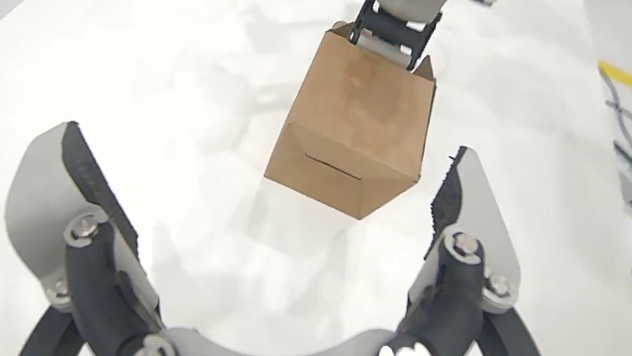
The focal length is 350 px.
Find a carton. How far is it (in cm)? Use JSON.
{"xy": [358, 113], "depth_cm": 20.2}
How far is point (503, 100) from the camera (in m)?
0.359
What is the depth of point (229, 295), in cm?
20.8
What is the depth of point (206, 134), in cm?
26.0
